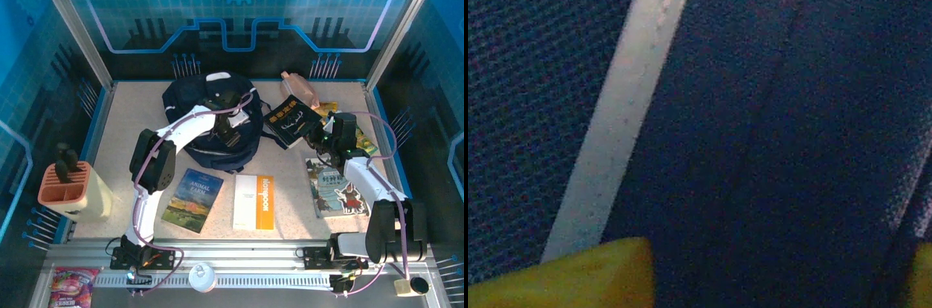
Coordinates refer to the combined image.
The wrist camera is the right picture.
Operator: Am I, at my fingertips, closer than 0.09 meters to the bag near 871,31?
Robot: yes
